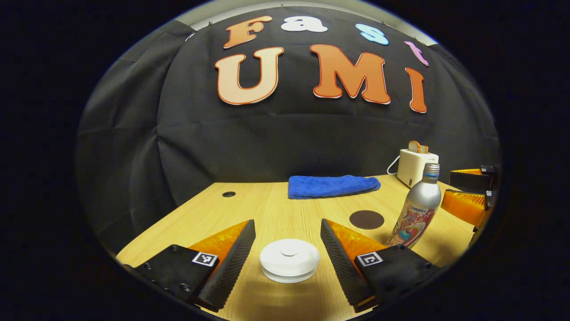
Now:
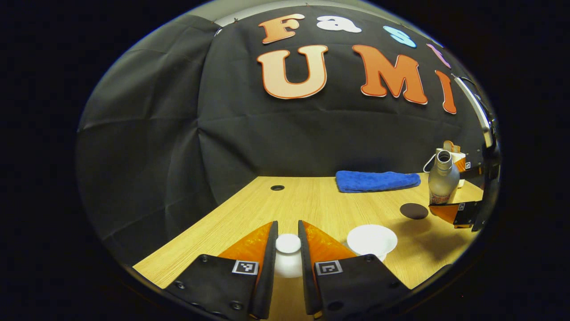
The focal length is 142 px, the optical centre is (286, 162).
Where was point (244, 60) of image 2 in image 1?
[204, 66]
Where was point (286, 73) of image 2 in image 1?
[239, 78]
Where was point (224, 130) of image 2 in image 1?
[181, 137]
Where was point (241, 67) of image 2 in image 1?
[200, 73]
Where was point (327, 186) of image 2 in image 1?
[278, 192]
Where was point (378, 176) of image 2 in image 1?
[333, 180]
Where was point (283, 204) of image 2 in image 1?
[229, 211]
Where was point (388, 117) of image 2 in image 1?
[343, 118]
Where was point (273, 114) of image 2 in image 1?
[224, 120]
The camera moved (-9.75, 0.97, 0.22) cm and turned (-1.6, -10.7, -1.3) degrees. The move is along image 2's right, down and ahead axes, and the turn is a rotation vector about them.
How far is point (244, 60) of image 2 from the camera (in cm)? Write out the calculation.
In image 1: (204, 66)
Lens distortion: too large to triangulate
Depth by eye ≈ 49.0 cm
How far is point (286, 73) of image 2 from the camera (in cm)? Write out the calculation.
In image 1: (239, 78)
Lens distortion: too large to triangulate
Depth by eye ≈ 49.7 cm
